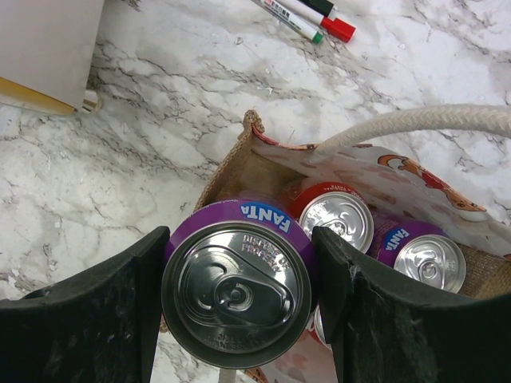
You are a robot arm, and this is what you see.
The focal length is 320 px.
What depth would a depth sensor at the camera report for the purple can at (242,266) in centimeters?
~11.0 centimeters

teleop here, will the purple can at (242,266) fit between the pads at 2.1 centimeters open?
no

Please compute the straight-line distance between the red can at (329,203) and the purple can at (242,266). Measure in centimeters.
~12.2 centimeters

